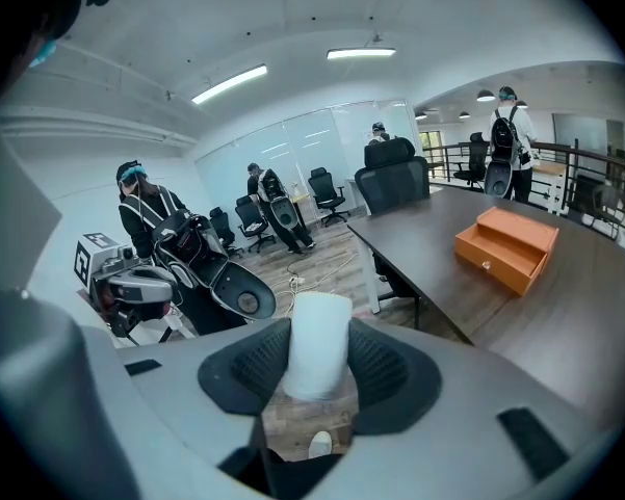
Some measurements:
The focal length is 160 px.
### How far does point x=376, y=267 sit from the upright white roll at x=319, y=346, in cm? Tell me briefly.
Around 95 cm.

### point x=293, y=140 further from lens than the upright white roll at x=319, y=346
yep

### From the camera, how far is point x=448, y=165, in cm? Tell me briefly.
About 266 cm.

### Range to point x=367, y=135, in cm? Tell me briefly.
That's 295 cm.

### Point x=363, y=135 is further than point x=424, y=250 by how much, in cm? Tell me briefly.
Around 250 cm, I think.

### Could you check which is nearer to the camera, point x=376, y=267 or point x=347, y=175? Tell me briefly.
Point x=376, y=267 is closer.

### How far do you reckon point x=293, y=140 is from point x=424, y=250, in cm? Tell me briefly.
It's about 345 cm.

